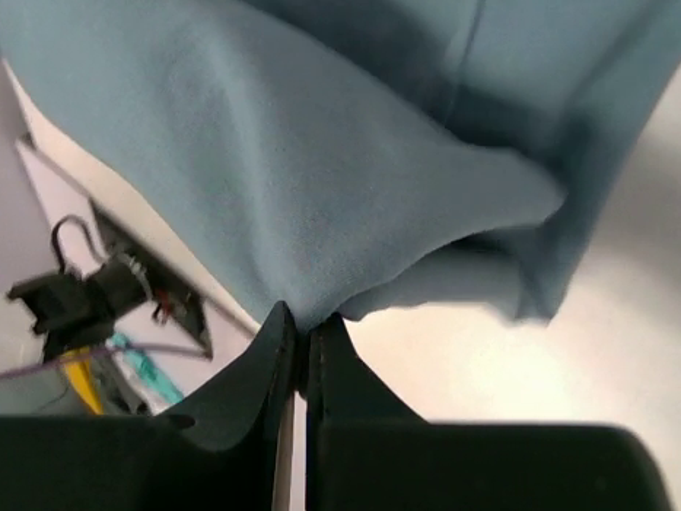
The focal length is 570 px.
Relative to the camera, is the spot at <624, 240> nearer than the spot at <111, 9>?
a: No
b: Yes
a: No

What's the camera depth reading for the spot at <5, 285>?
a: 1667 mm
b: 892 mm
b: 892 mm

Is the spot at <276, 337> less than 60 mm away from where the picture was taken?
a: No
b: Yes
a: No

